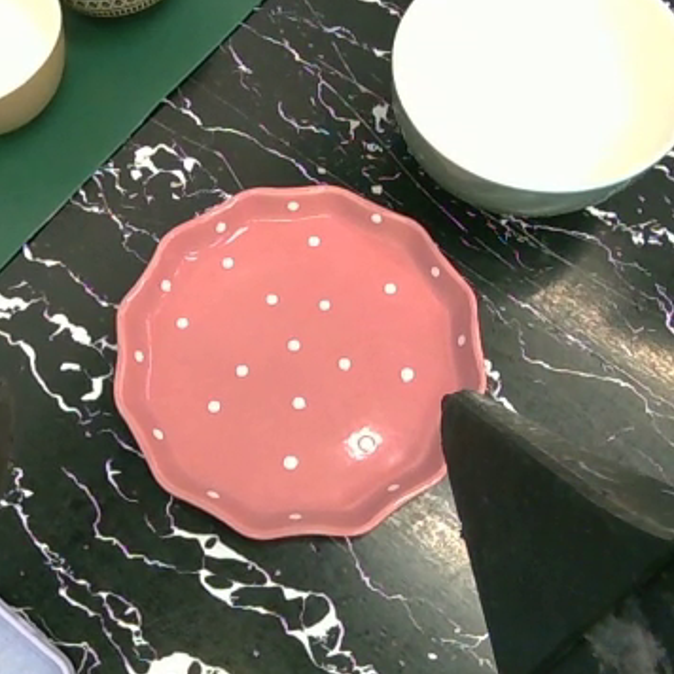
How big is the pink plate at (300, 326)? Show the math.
Actual size: about 19.1 cm
Opposite edges: (119, 369), (482, 357)
Size in the image = sqrt((482 - 119)^2 + (369 - 357)^2) = 363 px
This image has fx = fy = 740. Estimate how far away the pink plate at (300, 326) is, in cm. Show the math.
Depth = focal length * actual size / size in the image = 740 * 19.1 / 363 = 38.9 cm
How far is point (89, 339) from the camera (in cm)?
42.8
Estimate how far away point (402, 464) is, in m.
0.377
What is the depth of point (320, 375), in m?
0.399
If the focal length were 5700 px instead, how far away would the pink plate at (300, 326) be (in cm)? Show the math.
Depth = focal length * actual size / size in the image = 5700 * 19.1 / 363 = 299.9 cm
